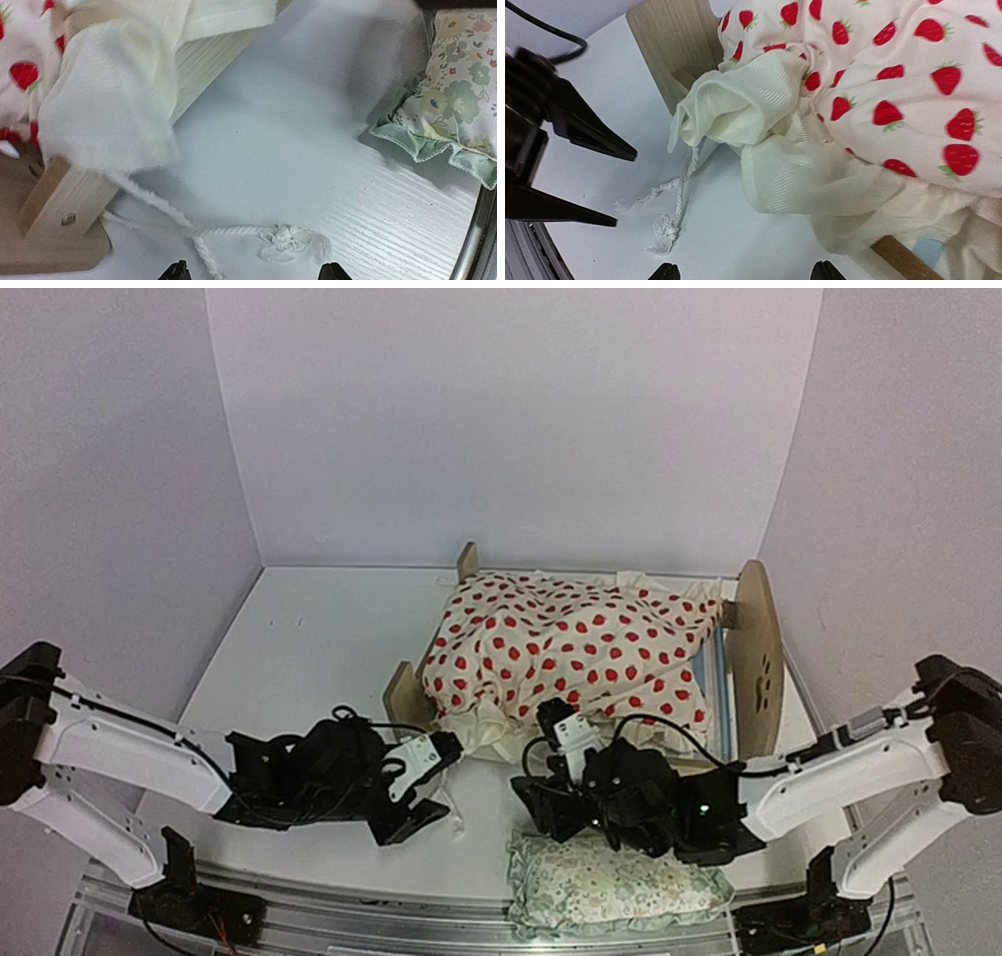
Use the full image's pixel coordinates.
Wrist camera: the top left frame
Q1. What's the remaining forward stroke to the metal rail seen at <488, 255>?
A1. 2.2 cm

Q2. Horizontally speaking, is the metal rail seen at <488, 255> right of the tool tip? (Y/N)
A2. Y

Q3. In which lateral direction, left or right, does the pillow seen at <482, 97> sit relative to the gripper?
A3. right

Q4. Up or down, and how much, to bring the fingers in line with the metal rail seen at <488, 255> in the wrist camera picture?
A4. down 4.1 cm

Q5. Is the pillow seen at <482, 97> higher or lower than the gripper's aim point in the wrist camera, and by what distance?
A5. up 5.3 cm

